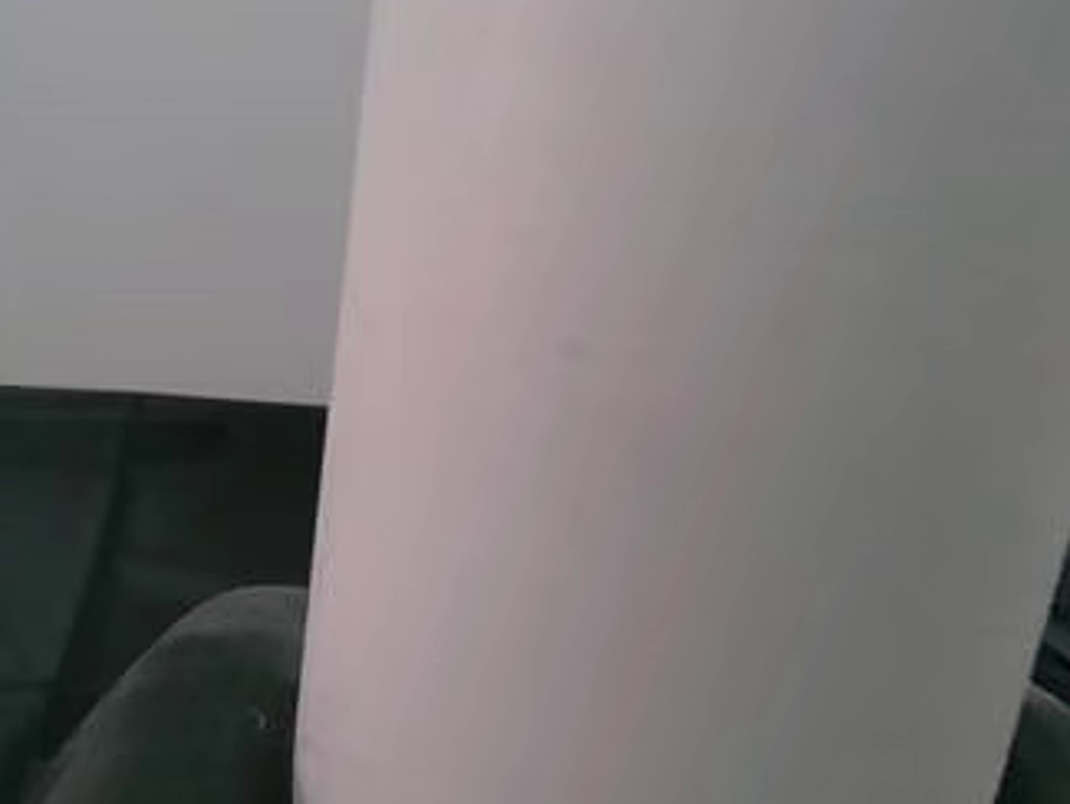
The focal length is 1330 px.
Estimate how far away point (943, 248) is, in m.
0.05
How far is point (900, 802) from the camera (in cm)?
5.6
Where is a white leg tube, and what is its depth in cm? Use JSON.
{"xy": [781, 64], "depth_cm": 5.1}
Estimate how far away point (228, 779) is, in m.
0.06
